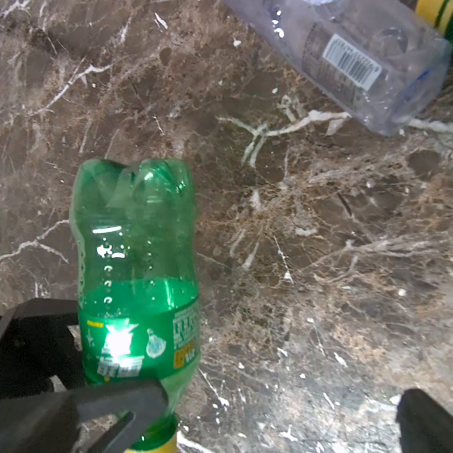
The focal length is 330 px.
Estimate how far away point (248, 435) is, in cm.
25.0
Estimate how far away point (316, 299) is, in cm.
22.2
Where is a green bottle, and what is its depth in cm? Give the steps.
Location: (137, 255)
Opposite edges: (79, 319), (198, 314)
Span in pixels = √((198 - 79)² + (319 - 314)²) = 119 px
Actual span ≈ 5.6 cm
Distance = focal length × actual span / span in pixels = 330 × 5.6 / 119 = 15.5 cm
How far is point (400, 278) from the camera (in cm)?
19.3
